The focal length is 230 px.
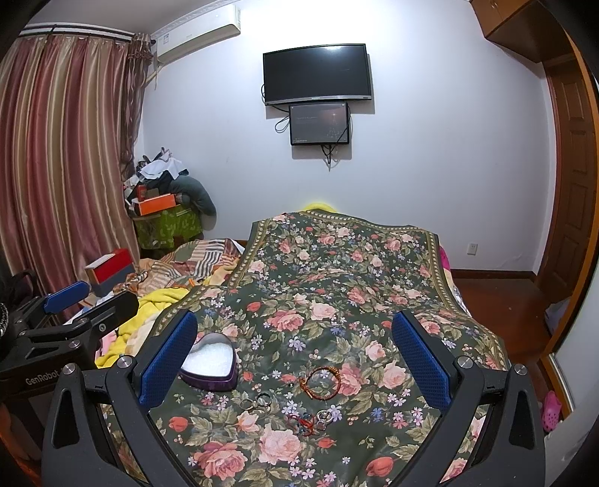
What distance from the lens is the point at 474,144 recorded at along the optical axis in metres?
1.213

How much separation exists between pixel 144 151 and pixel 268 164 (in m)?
1.379

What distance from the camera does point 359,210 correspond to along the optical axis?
162.1 cm

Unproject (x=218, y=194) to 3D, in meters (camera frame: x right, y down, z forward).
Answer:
(-0.674, -0.410, 1.818)

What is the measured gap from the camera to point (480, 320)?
43.77 inches

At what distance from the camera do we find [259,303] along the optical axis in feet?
1.475

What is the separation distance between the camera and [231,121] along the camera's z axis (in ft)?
5.164

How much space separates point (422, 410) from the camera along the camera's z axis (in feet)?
0.618

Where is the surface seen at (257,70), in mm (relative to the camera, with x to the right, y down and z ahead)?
(-308, -1318, 1385)

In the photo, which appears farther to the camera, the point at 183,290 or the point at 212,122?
the point at 212,122

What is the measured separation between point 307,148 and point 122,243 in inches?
64.36

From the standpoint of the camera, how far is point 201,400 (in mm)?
254

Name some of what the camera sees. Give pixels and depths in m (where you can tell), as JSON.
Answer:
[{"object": "floral cloth", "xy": [337, 270]}, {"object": "small silver charm", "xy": [325, 416], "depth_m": 0.248}, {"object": "purple heart-shaped tin", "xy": [210, 363], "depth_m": 0.304}, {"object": "orange beaded bracelet", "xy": [322, 380]}]

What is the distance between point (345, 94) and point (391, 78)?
0.374 meters

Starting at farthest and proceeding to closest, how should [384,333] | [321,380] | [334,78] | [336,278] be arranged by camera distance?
[334,78]
[336,278]
[384,333]
[321,380]

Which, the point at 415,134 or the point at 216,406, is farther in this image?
the point at 415,134

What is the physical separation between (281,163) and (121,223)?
1.376m

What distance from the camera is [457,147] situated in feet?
4.154
